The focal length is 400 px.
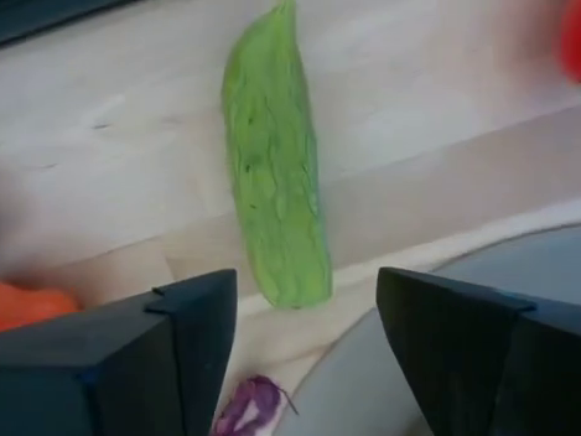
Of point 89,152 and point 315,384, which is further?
point 315,384

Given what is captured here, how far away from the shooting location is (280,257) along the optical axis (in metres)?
0.174

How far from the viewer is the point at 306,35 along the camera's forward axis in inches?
6.98

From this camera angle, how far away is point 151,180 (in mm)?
188

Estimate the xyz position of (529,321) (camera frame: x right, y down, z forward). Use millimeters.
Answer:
(35, 15, 61)

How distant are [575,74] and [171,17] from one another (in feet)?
0.549

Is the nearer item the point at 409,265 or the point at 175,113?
the point at 175,113

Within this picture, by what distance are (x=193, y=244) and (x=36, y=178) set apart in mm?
80

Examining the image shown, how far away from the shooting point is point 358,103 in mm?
190

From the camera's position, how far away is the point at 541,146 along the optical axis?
0.209 metres

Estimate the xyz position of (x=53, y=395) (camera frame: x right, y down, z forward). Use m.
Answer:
(-0.023, 0.017, 0.036)

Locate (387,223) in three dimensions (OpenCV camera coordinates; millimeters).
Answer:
(50, 3, 211)

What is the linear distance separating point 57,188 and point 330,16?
0.148 m

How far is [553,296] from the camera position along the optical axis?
0.773ft

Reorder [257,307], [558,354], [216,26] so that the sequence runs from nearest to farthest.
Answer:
[558,354] → [216,26] → [257,307]

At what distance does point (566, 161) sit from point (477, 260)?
0.067m

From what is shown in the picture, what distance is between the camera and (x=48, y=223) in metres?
0.188

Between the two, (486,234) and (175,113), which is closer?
(175,113)

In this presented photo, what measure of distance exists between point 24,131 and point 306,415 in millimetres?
215

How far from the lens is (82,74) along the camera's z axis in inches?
6.70

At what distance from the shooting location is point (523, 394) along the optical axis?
6.2cm

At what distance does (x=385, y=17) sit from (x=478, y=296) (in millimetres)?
149

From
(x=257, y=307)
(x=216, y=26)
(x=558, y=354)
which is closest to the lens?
(x=558, y=354)
